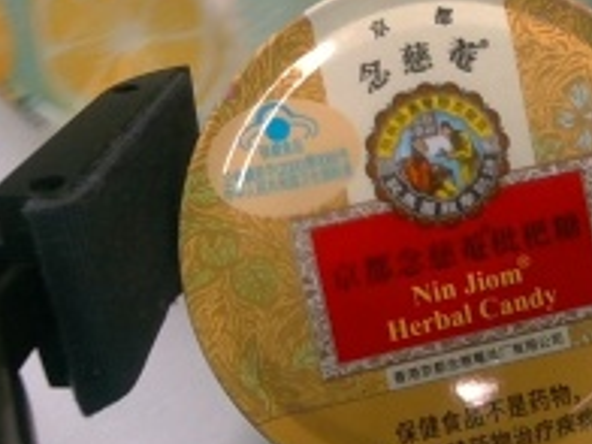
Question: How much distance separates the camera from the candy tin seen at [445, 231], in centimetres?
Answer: Roughly 7.6 centimetres.

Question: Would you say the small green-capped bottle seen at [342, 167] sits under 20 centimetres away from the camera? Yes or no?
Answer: I can't answer that: there isn't a small green-capped bottle in the photo.

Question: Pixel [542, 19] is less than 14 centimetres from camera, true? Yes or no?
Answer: yes

